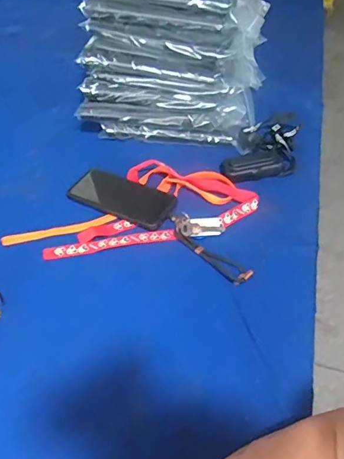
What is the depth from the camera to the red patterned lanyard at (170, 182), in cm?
69.7
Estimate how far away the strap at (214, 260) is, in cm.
63.6
